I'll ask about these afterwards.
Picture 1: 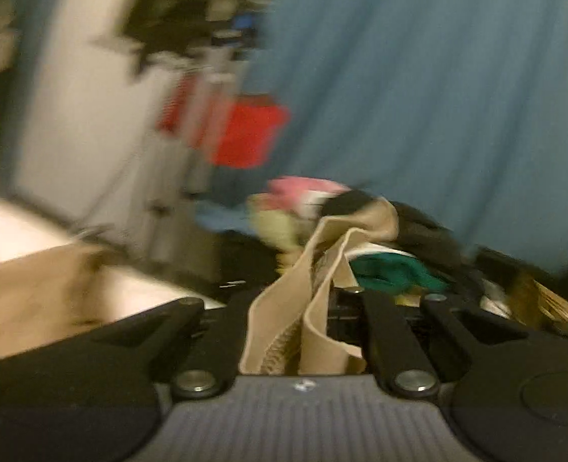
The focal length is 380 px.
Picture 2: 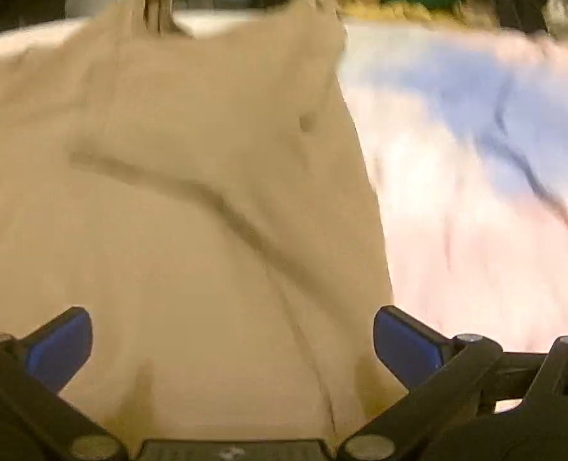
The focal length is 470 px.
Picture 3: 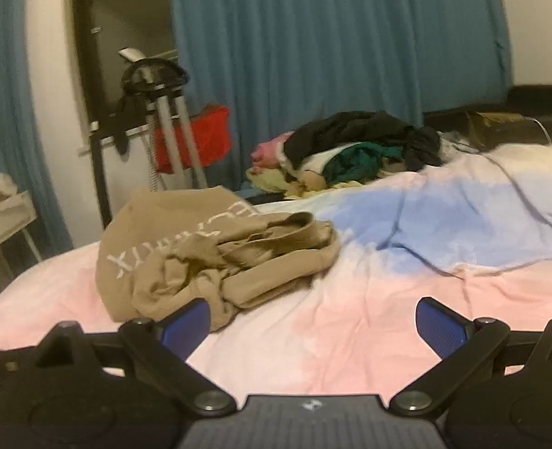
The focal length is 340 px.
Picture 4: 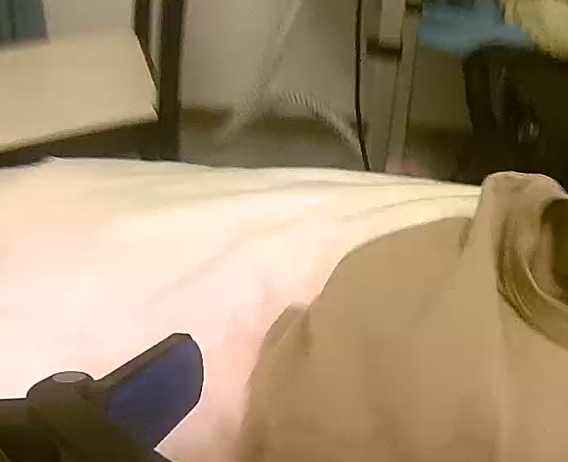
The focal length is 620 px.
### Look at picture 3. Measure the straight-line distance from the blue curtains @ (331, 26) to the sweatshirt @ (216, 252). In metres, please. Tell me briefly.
Roughly 1.5 m in a straight line.

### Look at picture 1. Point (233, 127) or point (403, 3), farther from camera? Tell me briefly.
Point (403, 3) lies farther out.

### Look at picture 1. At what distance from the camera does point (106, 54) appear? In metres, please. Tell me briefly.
The depth is 1.4 m.

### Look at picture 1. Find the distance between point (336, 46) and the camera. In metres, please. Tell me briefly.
It's 1.3 m away.

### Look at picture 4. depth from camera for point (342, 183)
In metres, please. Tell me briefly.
Estimated at 0.3 m.

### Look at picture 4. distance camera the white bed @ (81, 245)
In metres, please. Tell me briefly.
About 0.3 m from the camera.

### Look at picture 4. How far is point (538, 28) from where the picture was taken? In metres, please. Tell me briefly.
I'd estimate 1.0 m.

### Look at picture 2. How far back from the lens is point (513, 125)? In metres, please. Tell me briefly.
Roughly 0.4 m.

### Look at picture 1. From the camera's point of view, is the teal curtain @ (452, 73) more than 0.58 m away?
Yes.

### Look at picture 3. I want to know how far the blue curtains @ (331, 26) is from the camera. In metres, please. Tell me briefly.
It's roughly 1.5 m from the lens.

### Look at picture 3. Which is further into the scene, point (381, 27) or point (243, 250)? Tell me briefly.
I'd go with point (381, 27).

